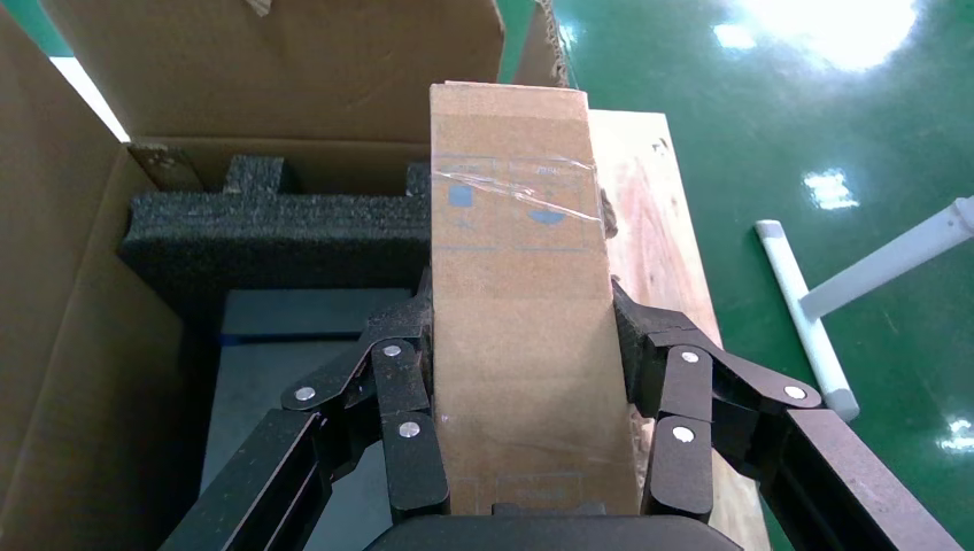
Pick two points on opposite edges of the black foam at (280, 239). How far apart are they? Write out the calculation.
Actual size ≈ 11.0 cm
Edges: (262, 158), (291, 287)
Apparent size = √((291 − 262)² + (287 − 158)²) = 132 px
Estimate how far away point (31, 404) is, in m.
0.28
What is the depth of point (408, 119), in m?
0.41
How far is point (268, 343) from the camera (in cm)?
44.5
